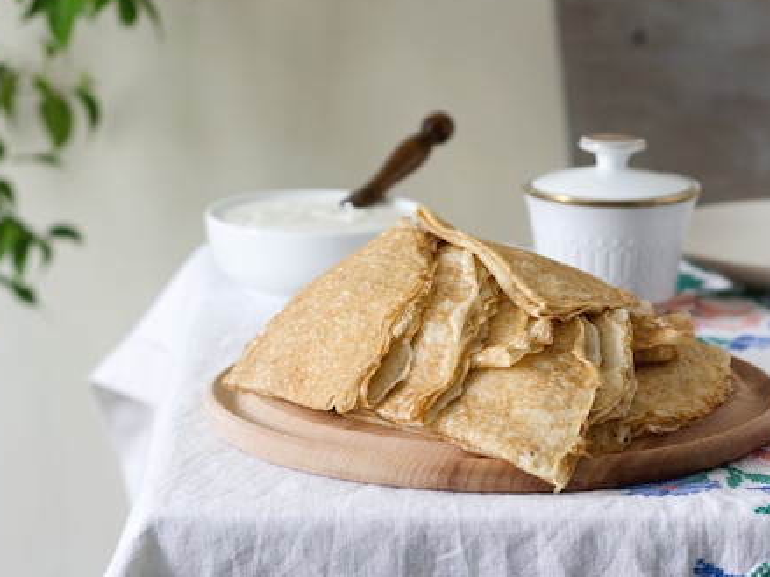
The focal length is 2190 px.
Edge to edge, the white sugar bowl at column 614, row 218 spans 89 mm.
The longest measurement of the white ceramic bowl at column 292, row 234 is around 119 mm.
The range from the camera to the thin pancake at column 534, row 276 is 1001 mm.
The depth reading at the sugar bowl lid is 1196 mm.
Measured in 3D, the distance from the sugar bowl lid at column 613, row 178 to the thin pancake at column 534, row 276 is 207 mm.
